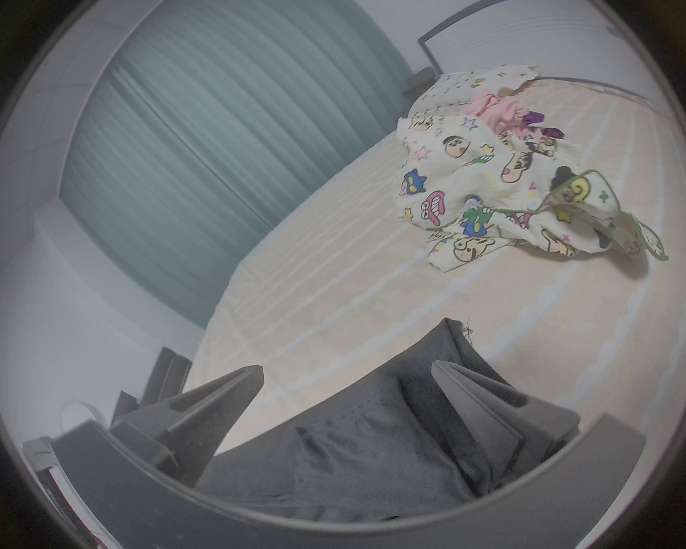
> Does the gap between the lens and pixel x=222, y=177 exceed 80 cm? Write 1 for yes and 0 for no.
1
> How far does pixel x=376, y=415 lie from the point of view of this shot?
14.1 cm
> Compare the depth of pixel x=411, y=421 and pixel x=381, y=110. Which is farther?
pixel x=381, y=110
> distance camera pixel x=246, y=353
38.3 cm
> What is the Euclidean distance between pixel x=411, y=421 and pixel x=488, y=367?
7.7 cm
> What's the camera depth reading for pixel x=352, y=328?
24.5 cm
> Find the depth of pixel x=488, y=367.
11.9 cm
> Pixel x=222, y=177 to pixel x=246, y=353, how far?
140.6 cm
